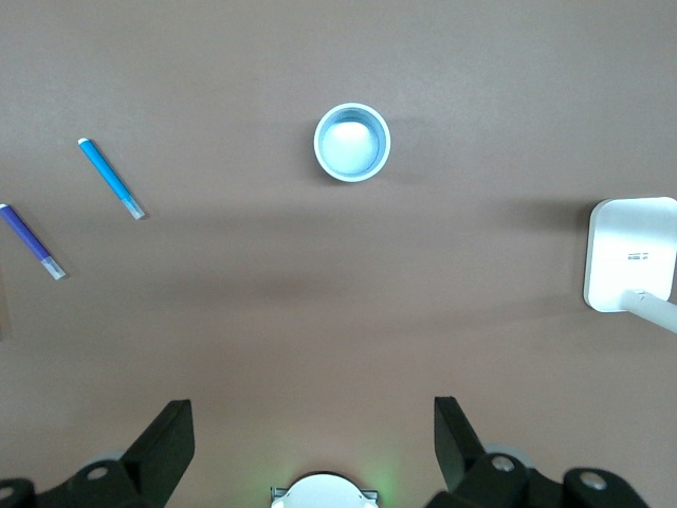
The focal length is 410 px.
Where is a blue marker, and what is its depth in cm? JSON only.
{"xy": [111, 178], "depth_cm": 57.2}
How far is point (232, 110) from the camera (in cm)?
55.8
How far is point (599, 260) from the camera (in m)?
0.58
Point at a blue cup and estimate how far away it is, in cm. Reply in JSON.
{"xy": [351, 143], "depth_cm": 55.4}
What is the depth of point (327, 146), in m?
0.55
